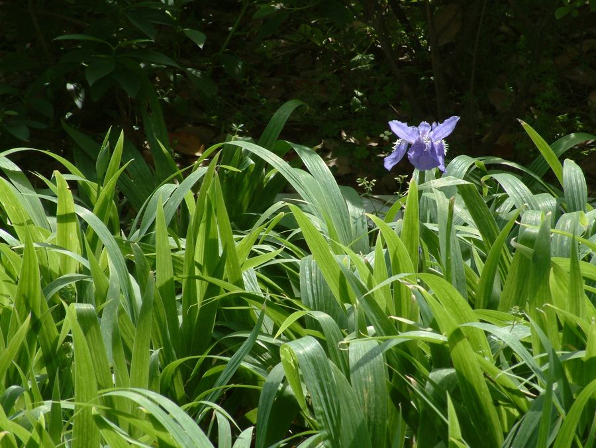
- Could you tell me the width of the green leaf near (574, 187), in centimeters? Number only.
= 3.1
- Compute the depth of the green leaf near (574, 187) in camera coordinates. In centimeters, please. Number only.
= 144.9
